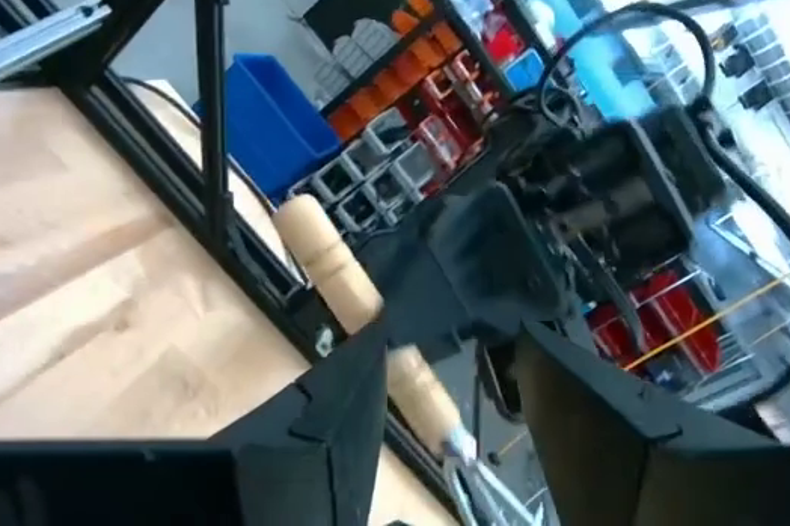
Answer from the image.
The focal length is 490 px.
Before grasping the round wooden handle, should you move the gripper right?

nope

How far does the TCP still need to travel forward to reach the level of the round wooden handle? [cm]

5.2 cm

